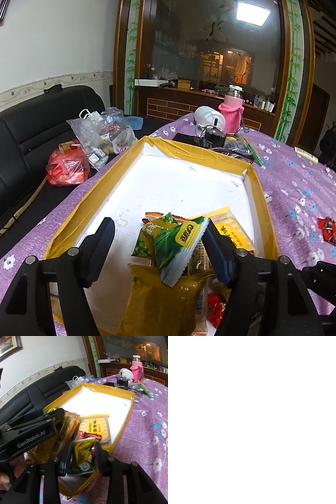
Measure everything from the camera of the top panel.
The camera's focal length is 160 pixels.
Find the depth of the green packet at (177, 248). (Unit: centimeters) about 8.2 centimeters
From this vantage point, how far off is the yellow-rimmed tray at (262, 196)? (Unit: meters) about 0.218 meters
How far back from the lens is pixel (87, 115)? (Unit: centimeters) about 106.4 centimeters
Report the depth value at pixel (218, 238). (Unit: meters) about 0.086 meters
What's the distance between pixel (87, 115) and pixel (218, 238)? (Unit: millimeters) about 1252 millimeters
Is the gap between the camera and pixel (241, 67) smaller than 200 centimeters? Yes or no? yes
